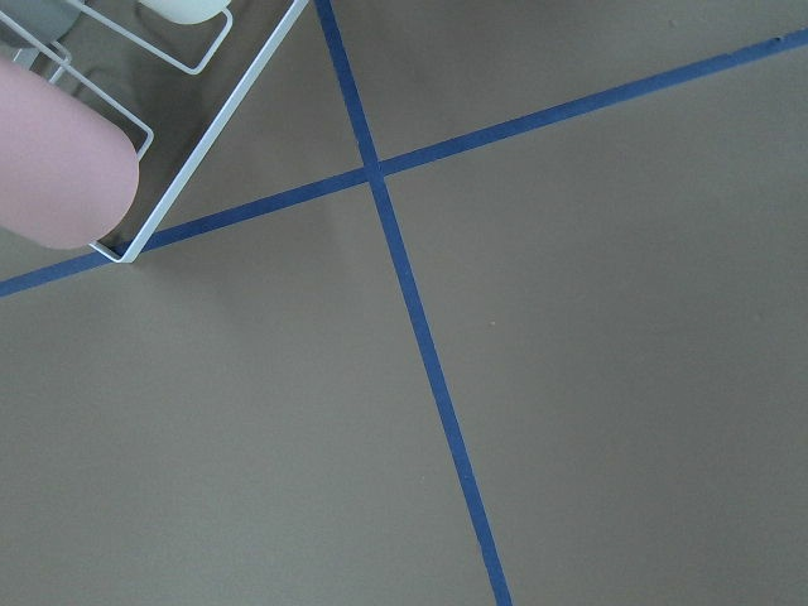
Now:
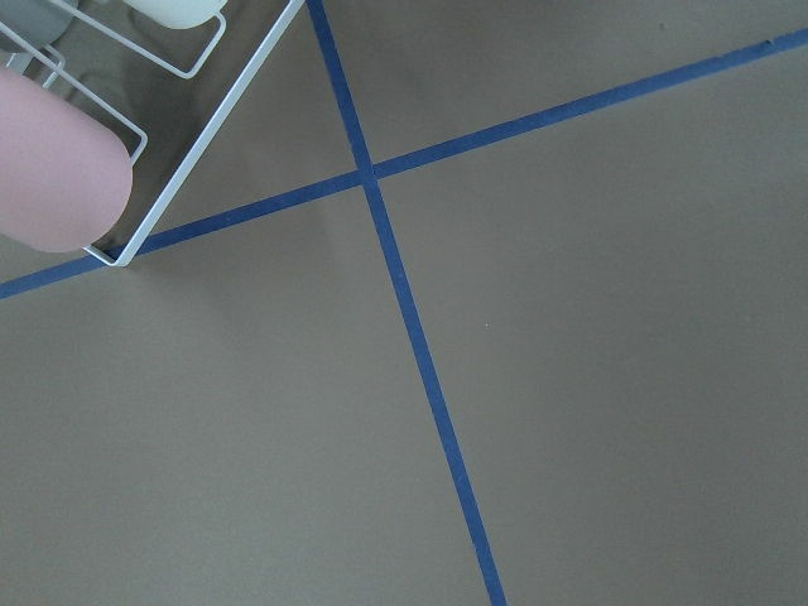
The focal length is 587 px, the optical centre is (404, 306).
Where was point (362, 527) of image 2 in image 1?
[368, 525]
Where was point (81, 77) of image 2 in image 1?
[88, 73]
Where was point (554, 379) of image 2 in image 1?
[561, 378]
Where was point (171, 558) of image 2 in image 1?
[175, 556]
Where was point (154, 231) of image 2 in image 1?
[160, 228]
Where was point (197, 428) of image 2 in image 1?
[202, 426]
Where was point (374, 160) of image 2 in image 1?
[380, 158]
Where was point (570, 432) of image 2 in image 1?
[576, 431]
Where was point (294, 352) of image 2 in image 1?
[300, 350]
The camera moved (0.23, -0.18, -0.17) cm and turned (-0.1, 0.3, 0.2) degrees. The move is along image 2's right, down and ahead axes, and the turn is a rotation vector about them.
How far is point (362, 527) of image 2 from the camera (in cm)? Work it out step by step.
Match in image 1: (368, 525)
Lens distortion: small
Corrected for the turn = (368, 525) rotated by (0.1, -0.3, -0.2) degrees = (366, 524)
Shift in x = 366 - 362 = 4 px, too small to triangulate
Depth by eye: about 38.8 cm
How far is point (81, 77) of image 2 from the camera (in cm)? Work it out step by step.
Match in image 1: (88, 73)
Lens distortion: small
Corrected for the turn = (88, 73) rotated by (0.1, -0.3, -0.2) degrees = (83, 72)
Shift in y = 72 - 77 = -5 px, too small to triangulate
Depth by eye: about 38.5 cm
